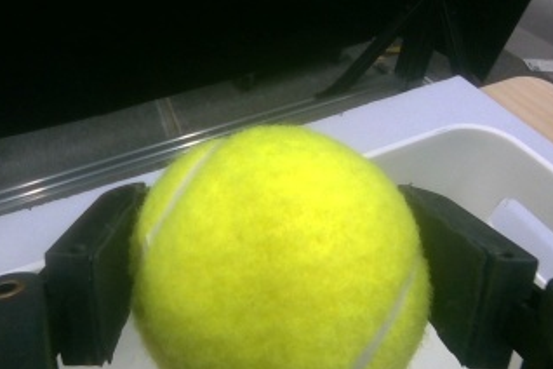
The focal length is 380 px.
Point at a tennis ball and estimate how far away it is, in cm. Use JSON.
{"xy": [282, 279], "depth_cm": 6.5}
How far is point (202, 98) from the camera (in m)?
1.44
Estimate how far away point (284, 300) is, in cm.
6.5
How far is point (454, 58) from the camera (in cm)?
125.5
